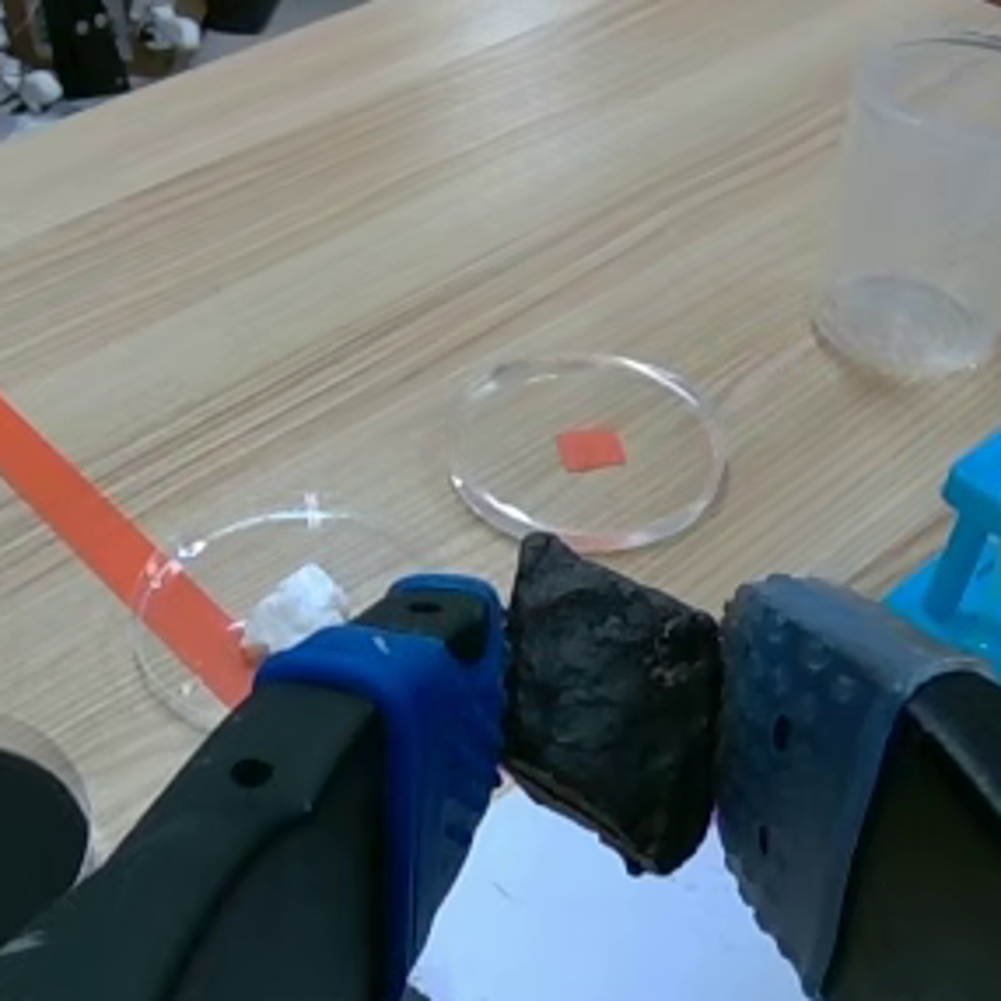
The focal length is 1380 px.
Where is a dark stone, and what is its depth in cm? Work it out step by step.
Location: (610, 663)
Edges: (602, 837), (619, 575)
Size in pixels = √((619 − 602)² + (837 − 575)²) = 263 px
Actual size ≈ 2.8 cm
Distance = focal length × actual size / size in pixels = 1380 × 2.8 / 263 = 14.7 cm
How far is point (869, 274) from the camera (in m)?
0.47
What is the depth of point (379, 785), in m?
0.12
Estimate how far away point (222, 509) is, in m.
0.43
